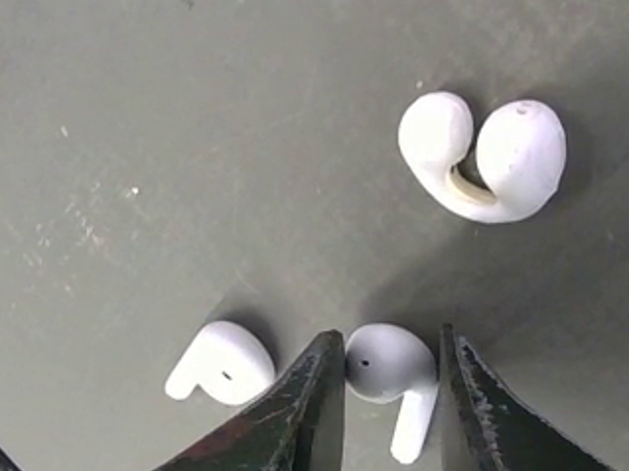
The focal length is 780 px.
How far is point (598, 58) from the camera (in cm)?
12.4
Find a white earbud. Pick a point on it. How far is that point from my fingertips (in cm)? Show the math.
Where the fingertips would meet: at (394, 347), depth ≈ 14.9 cm
White earbud: at (521, 148), depth ≈ 12.1 cm
Forward = object depth − fingertip depth = 12.1 − 14.9 = -2.8 cm
Right of the fingertips ≈ 2.0 cm
Down from the fingertips ≈ -3.5 cm
Straight-line distance = √(forward² + right² + down²) = √((-2.8)² + 2.0² + (-3.5)²) = 4.9 cm
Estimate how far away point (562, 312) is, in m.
0.14
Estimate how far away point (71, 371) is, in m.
0.20
